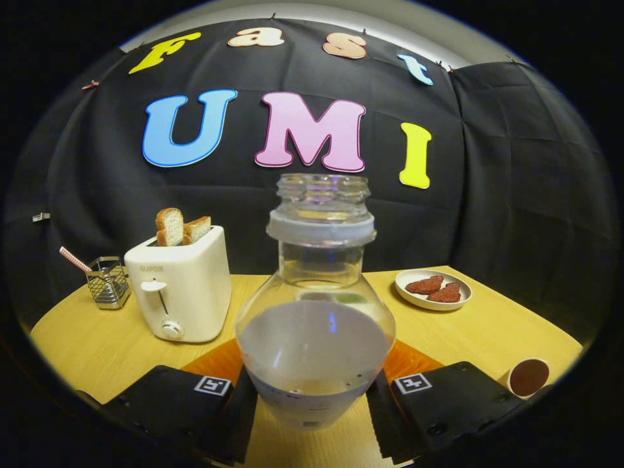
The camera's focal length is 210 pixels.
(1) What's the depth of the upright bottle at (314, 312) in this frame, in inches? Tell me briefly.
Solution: 2.8 in or so.
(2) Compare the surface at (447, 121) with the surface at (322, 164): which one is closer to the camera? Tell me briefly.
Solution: It looks like the surface at (322, 164) is nearer.
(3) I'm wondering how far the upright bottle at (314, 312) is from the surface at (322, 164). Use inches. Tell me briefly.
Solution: That's roughly 24.6 in.
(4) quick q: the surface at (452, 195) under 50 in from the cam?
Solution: yes
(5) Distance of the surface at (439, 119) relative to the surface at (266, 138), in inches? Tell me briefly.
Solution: Roughly 32.2 in in a straight line.
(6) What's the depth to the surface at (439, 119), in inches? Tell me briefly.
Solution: I'd estimate 28.9 in.
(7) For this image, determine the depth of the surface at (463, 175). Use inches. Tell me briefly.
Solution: Approximately 33.0 in.
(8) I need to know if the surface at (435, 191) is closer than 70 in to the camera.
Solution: yes
